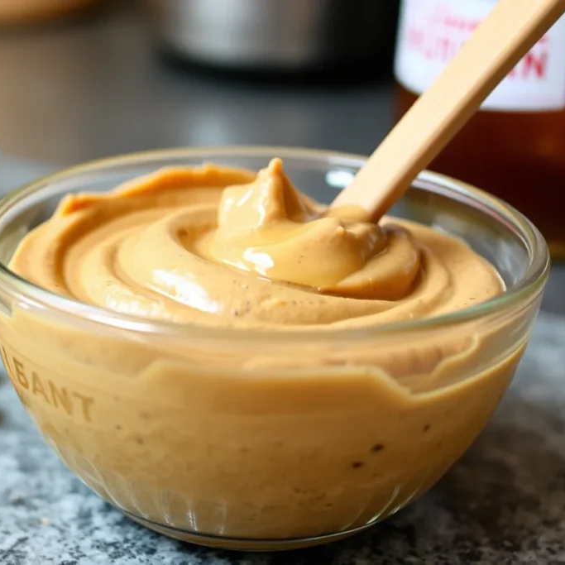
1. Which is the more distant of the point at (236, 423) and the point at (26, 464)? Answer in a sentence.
As for the point at (236, 423) and the point at (26, 464), the farther away is the point at (26, 464).
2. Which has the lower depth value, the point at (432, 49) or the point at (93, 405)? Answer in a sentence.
Of the point at (432, 49) and the point at (93, 405), the shallower in depth is the point at (93, 405).
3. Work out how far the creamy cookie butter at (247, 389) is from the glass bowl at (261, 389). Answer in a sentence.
The actual distance between the creamy cookie butter at (247, 389) and the glass bowl at (261, 389) is close to 3mm.
